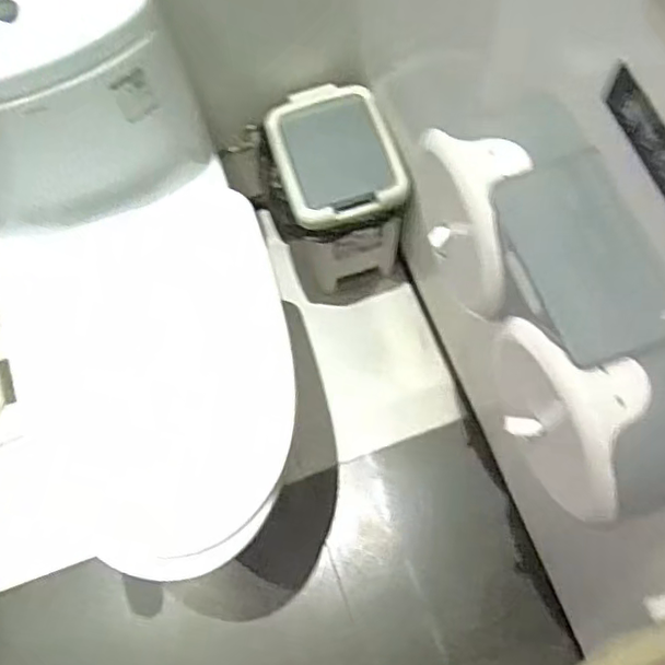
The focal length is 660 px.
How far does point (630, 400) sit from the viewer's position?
1.525 ft

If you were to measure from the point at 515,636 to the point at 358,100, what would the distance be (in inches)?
37.35

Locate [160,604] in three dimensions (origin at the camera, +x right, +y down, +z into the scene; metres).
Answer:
(-0.324, 0.511, 1.248)

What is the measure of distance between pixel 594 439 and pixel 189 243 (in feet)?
2.31

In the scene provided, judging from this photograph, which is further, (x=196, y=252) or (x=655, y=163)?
(x=196, y=252)

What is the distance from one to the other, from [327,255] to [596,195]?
846mm

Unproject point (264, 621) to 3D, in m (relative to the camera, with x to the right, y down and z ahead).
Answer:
(-0.125, 0.528, 1.212)

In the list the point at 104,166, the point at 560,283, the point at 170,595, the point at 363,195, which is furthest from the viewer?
the point at 170,595

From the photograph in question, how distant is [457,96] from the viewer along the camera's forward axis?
1.14m

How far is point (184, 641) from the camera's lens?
4.111 ft

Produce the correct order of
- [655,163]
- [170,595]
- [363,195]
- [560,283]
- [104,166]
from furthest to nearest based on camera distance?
[170,595], [363,195], [104,166], [560,283], [655,163]

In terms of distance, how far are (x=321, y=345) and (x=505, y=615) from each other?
598 mm

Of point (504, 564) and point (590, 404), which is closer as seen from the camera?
point (590, 404)

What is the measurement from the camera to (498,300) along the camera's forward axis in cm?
56.1

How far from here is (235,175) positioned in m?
1.39

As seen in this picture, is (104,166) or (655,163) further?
(104,166)

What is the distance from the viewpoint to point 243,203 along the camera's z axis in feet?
3.20

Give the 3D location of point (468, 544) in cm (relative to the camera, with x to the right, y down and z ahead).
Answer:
(24.9, 38.7, 121.2)

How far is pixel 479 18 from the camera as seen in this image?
106.7 centimetres

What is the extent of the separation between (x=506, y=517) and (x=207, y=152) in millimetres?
815

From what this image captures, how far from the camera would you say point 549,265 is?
50.3 cm

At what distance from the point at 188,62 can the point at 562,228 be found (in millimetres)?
866

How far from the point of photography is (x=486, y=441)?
4.066 feet
